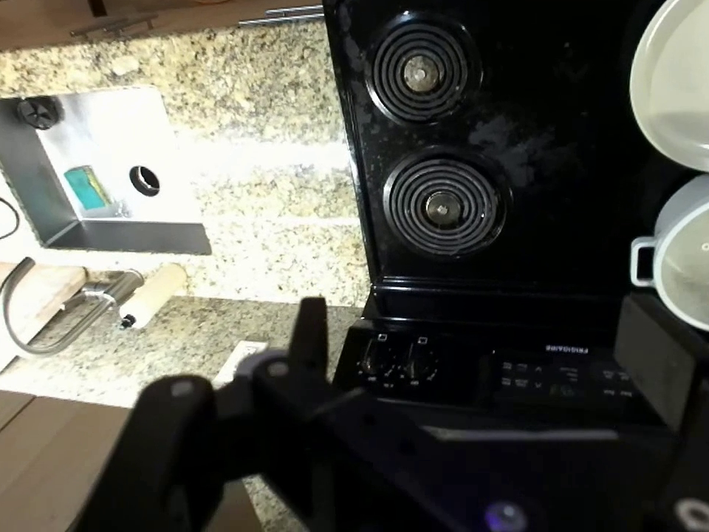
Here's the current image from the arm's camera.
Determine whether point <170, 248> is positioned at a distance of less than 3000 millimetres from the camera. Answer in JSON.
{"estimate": true}
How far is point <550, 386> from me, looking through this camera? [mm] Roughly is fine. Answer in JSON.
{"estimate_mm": 835}
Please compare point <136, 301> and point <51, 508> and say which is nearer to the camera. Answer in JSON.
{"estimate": "point <51, 508>"}
